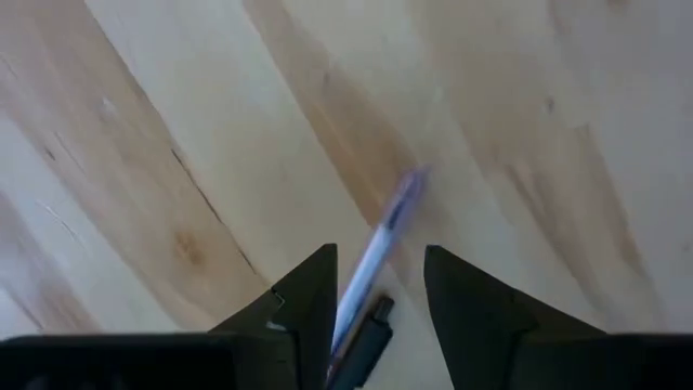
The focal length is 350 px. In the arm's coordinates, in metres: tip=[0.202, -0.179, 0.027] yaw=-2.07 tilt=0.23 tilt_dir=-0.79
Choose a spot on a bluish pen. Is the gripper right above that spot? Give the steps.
Bluish pen: pixel (378, 244)
Spot straight below the gripper: (371, 239)
Error right in the picture ≈ 0.004 m
Error up in the picture ≈ -0.003 m
Picture right, in the arm's axes = (cos(yaw), sin(yaw)) = (cos(-2.07), sin(-2.07)) = (-0.479, -0.878)
Picture up, in the arm's axes = (-sin(yaw), cos(yaw)) = (0.878, -0.479)
Move = error right · picture right + error up · picture up = 0.004 · (-0.479, -0.878) + (-0.003) · (0.878, -0.479) = (-0.005, -0.002) m
New position = tip + move = (0.202, -0.179) + (-0.005, -0.002) = (0.197, -0.181) m
Length of the move = √((-0.005)² + (-0.002)²) = 0.005 m
Lined up (within 0.02 m)? 0.005 < 0.02, so yes
